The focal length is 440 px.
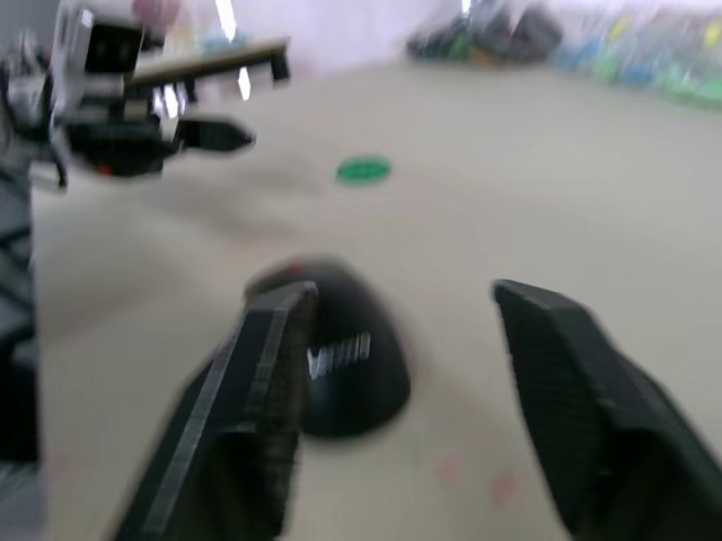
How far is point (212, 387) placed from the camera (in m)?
0.062

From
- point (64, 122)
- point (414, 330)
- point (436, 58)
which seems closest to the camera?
point (414, 330)

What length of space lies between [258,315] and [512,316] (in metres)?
0.050

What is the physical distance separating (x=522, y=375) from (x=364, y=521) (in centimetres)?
9.0

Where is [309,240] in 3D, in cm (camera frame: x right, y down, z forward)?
(-3.7, -1.6, 30.8)

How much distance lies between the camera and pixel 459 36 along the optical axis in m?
0.747

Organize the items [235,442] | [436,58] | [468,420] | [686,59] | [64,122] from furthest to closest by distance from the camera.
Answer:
[436,58] > [686,59] > [64,122] > [468,420] > [235,442]

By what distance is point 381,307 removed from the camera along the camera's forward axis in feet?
0.770

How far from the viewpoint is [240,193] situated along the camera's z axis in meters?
0.399

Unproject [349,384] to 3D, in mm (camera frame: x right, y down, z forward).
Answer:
(-6, 48, 175)

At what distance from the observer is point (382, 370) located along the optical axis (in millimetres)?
182

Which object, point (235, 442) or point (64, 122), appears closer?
point (235, 442)

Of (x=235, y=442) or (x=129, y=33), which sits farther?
(x=129, y=33)

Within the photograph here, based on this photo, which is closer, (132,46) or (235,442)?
(235,442)

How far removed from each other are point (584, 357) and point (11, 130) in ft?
1.235

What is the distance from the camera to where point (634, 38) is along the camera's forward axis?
54.6cm

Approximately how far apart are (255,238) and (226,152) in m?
0.077

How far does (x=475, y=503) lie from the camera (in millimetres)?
141

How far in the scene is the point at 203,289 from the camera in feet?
0.896

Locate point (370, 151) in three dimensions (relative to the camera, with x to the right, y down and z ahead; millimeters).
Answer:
(7, -114, 449)

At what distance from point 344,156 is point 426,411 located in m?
0.323

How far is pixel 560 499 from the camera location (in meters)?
0.070

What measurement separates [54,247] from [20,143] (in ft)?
0.289
